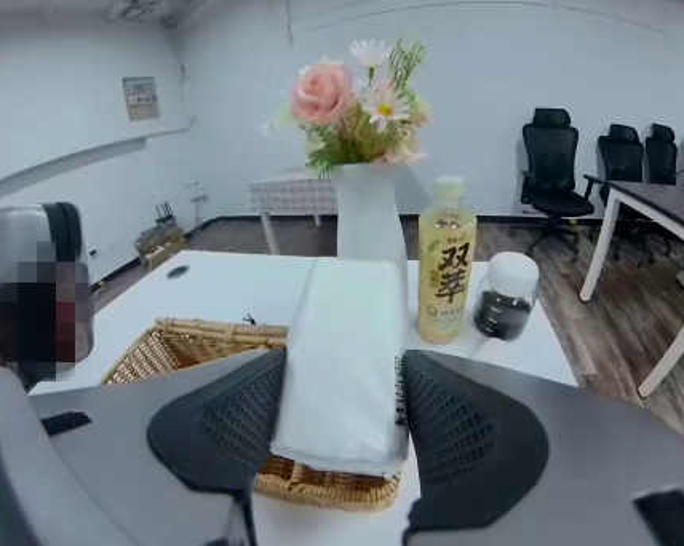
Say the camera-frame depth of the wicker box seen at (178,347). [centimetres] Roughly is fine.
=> It's about 27 centimetres away.
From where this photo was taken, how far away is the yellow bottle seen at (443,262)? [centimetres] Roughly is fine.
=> About 23 centimetres.
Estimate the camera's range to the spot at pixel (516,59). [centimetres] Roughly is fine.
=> Approximately 127 centimetres.
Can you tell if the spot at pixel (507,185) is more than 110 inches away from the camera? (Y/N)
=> N
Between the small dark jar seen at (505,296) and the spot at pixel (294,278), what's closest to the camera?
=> It looks like the small dark jar seen at (505,296) is nearer.
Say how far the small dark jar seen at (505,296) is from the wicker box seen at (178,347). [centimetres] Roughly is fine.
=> roughly 40 centimetres
